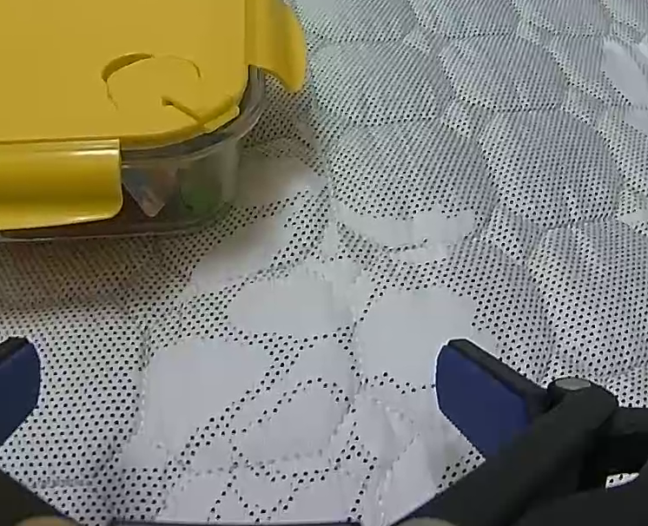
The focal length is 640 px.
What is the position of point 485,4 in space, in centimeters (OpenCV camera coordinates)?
(10.3, -15.5, 36.7)

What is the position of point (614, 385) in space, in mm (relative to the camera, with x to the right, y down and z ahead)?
(100, 44, 204)

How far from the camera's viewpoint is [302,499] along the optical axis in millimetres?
177

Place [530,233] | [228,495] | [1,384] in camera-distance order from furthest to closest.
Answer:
1. [530,233]
2. [228,495]
3. [1,384]

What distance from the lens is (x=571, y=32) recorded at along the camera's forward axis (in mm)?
351

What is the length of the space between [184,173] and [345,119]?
10.1 centimetres

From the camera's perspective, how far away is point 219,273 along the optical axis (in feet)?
0.752

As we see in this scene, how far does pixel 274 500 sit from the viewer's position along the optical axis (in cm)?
17.7

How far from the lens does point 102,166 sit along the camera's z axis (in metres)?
0.183

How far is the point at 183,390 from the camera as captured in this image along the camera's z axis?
0.200 m

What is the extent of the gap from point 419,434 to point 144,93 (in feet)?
0.456

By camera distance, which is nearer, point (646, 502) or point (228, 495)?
point (646, 502)

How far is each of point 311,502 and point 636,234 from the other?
0.170 metres

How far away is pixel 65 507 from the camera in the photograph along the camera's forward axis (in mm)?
173

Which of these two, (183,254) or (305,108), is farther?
(305,108)

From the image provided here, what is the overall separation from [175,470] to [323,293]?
7.9 cm

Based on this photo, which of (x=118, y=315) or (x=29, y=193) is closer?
(x=29, y=193)

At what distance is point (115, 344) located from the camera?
0.211m

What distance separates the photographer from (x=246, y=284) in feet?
0.743

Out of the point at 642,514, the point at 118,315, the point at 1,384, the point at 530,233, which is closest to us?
the point at 642,514

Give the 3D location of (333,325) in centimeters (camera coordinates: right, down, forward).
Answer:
(0.3, 2.1, 21.6)

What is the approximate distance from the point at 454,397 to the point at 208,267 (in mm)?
124

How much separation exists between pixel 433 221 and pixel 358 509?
117 millimetres
